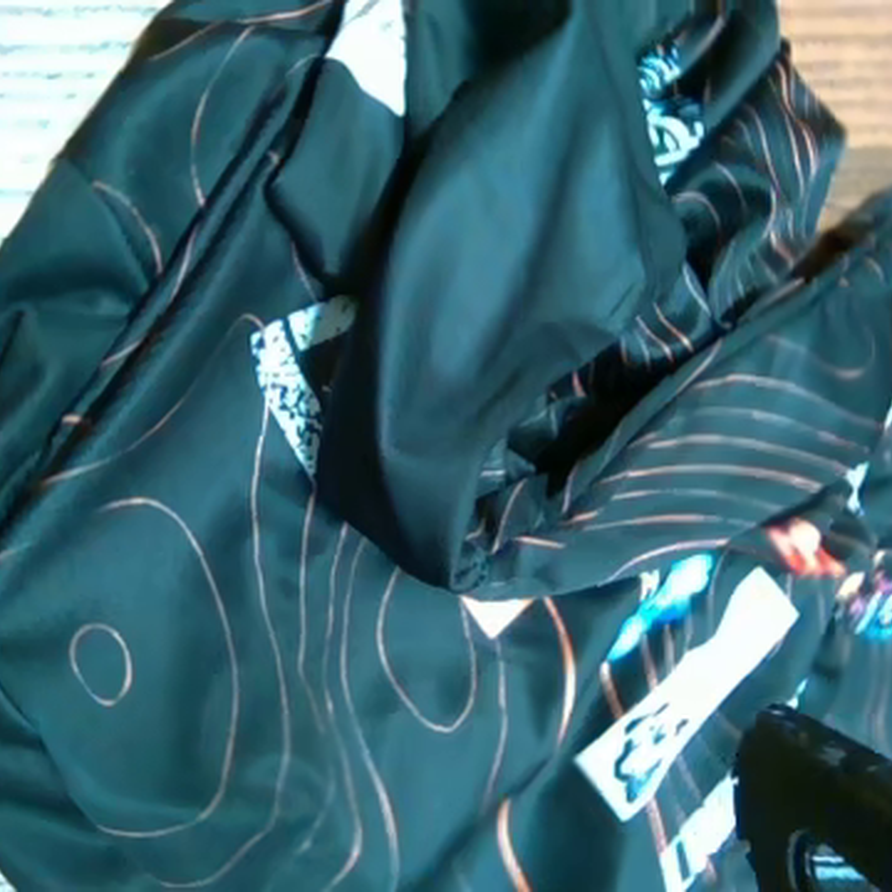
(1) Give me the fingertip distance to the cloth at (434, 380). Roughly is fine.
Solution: around 100 millimetres
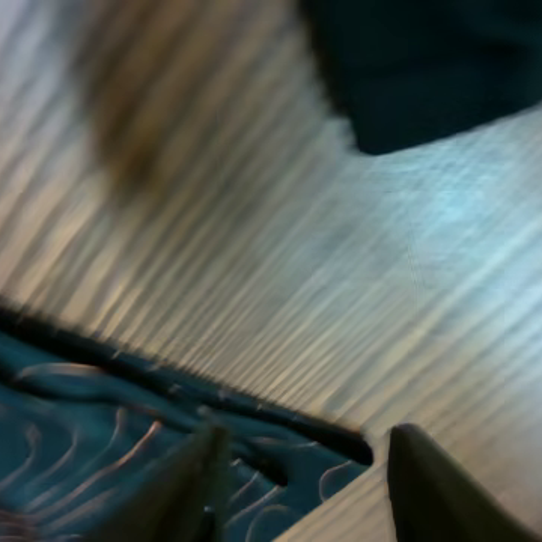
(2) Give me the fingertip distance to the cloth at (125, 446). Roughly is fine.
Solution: around 91 millimetres
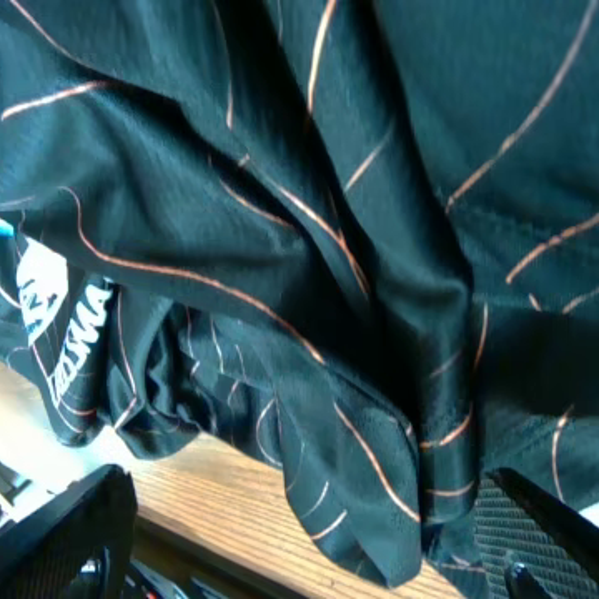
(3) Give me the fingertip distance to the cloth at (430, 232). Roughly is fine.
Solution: around 50 millimetres
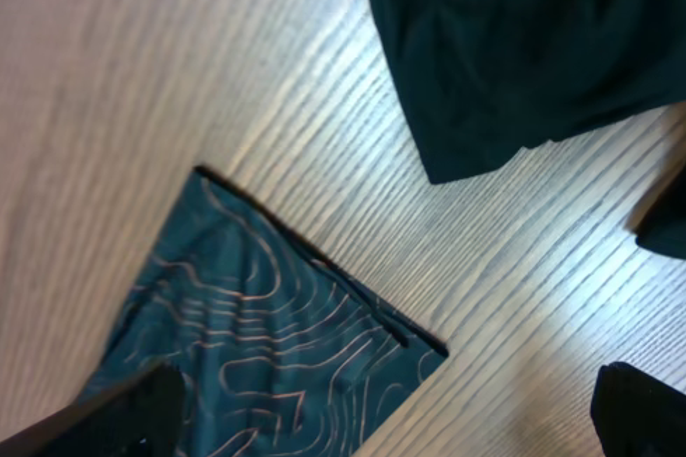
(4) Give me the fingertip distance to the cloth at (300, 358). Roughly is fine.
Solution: around 253 millimetres
